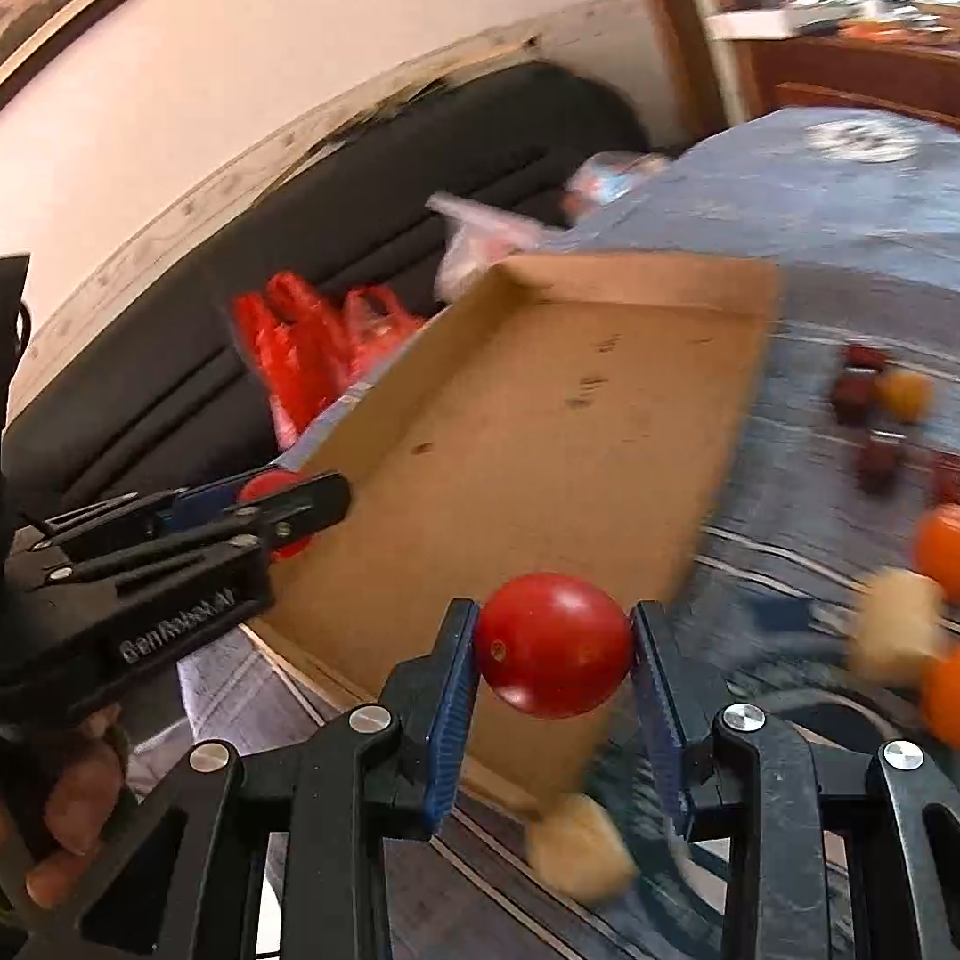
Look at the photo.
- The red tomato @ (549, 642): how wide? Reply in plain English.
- Somewhere near 0.032 m.
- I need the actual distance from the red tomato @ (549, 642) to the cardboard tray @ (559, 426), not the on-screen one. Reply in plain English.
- ~0.197 m
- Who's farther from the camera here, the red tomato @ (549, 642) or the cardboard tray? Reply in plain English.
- Probably the cardboard tray.
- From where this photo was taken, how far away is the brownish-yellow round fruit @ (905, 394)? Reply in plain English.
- I'd estimate 0.213 m.
